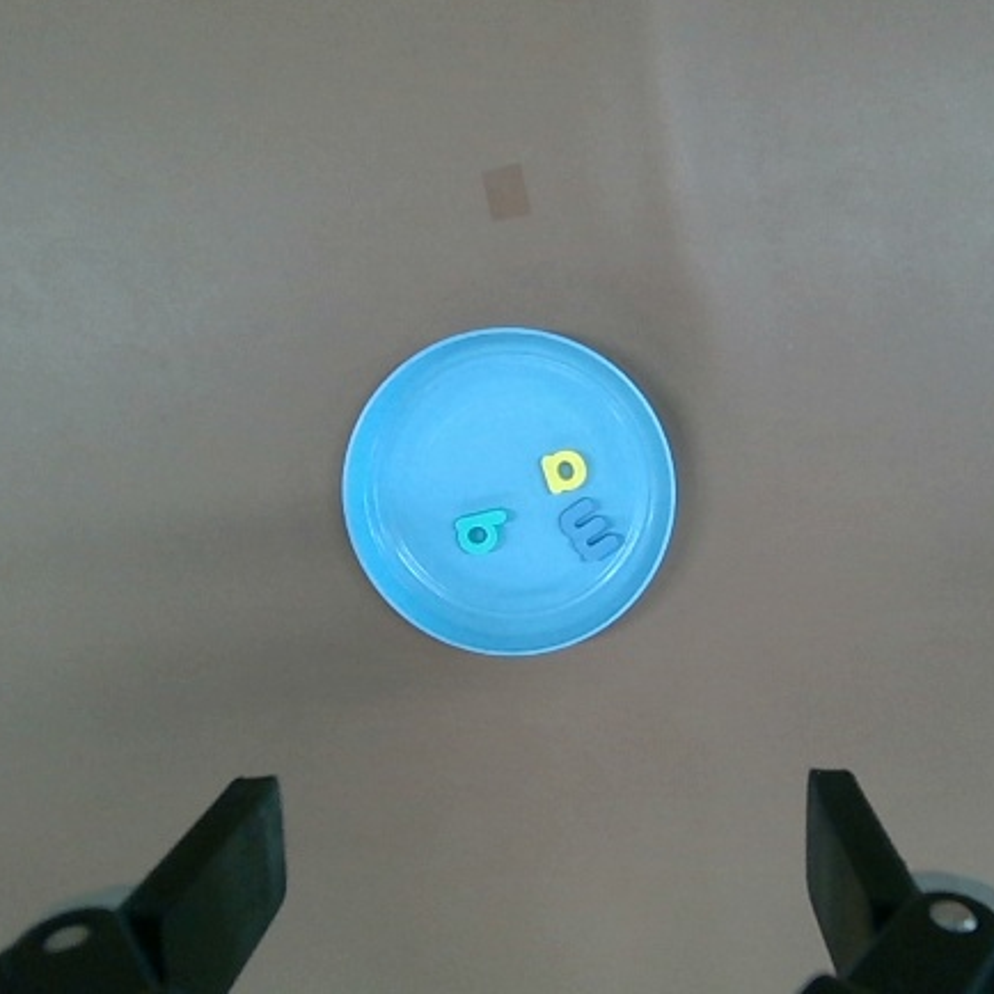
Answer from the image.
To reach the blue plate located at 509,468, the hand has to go left.
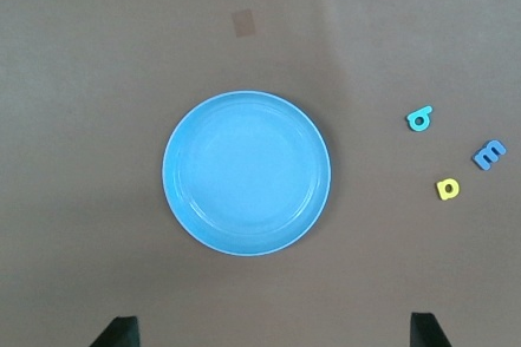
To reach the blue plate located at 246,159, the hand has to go left.
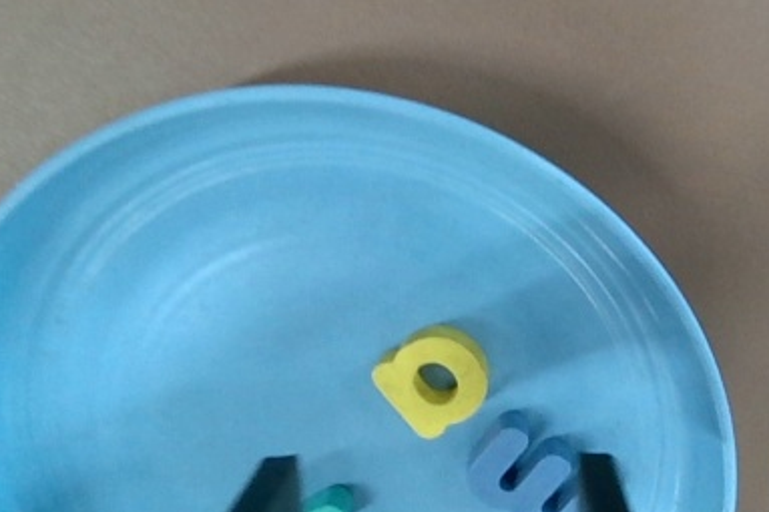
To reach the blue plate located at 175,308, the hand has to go left.
